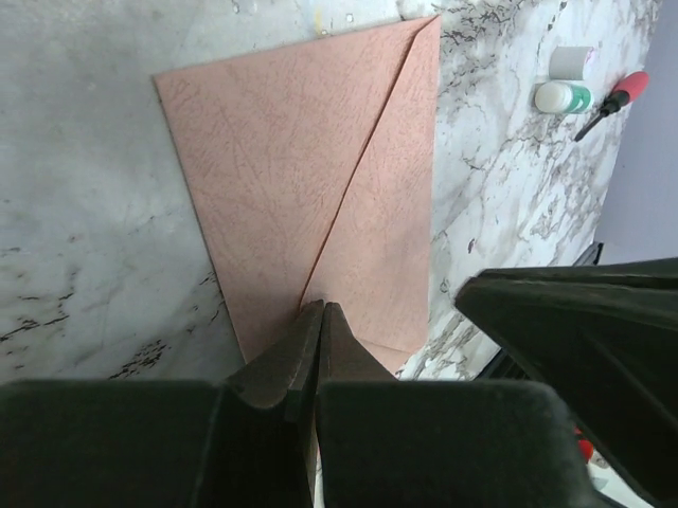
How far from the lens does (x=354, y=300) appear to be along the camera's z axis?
16.9 centimetres

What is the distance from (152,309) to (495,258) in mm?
249

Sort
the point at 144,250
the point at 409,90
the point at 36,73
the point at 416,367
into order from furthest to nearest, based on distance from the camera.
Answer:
1. the point at 416,367
2. the point at 409,90
3. the point at 144,250
4. the point at 36,73

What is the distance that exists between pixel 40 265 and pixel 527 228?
32.9 cm

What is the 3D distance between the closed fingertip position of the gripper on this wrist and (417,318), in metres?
0.085

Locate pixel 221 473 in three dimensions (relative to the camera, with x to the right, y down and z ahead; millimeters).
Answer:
(-11, 19, 37)

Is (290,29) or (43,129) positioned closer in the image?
(43,129)

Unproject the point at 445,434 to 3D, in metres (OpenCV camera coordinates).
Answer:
(0.008, 0.013, 0.031)

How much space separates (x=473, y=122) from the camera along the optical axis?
0.677 ft

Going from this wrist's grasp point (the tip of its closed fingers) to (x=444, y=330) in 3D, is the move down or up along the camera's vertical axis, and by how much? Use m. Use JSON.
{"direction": "down", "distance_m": 0.026}

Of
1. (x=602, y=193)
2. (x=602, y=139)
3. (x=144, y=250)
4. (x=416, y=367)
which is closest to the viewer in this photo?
(x=144, y=250)

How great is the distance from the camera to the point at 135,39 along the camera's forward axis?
0.083 metres

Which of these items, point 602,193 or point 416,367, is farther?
point 602,193

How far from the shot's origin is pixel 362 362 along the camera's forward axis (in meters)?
0.089

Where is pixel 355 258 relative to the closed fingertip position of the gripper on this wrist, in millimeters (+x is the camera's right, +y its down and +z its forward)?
(12, -19, 12)

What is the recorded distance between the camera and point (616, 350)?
112 millimetres

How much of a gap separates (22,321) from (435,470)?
0.089m

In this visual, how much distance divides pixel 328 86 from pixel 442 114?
0.075 metres

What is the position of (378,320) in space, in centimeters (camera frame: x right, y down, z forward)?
(1.6, 2.8, 18.9)

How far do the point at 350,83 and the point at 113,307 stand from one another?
0.310 ft

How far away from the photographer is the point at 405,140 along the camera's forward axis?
16.4 cm

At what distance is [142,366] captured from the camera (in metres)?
0.106

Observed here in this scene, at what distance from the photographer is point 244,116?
0.107 metres

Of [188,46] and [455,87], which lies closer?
[188,46]

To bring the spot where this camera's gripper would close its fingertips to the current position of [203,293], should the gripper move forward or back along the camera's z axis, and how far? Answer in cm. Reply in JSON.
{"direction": "back", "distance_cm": 3.5}

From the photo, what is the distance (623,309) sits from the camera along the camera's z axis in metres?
0.107

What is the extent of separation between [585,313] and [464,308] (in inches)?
1.39
